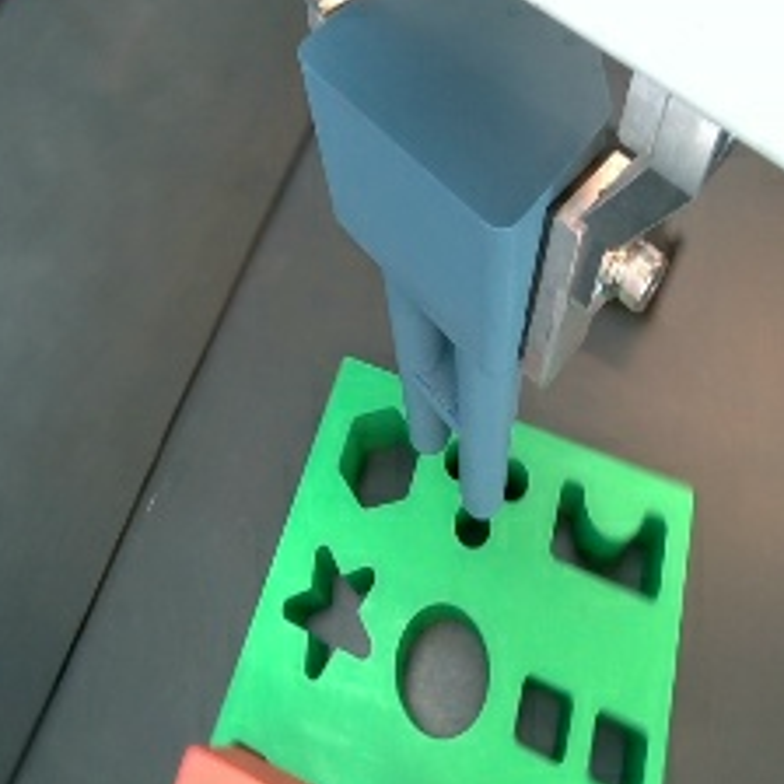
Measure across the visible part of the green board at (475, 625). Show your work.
True span ≈ 22.6 cm
Endpoints: (278, 557), (669, 692)
Span in pixels = √((669 − 278)² + (692 − 557)²) = 414 px
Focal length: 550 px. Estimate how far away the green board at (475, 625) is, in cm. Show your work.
Depth = focal length × true span / span in pixels = 550 × 22.6 / 414 = 30.0 cm
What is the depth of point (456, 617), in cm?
33.6
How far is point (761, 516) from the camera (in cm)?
36.1
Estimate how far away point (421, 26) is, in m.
0.14
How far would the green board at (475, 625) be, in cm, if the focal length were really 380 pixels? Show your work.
Depth = focal length × true span / span in pixels = 380 × 22.6 / 414 = 20.7 cm
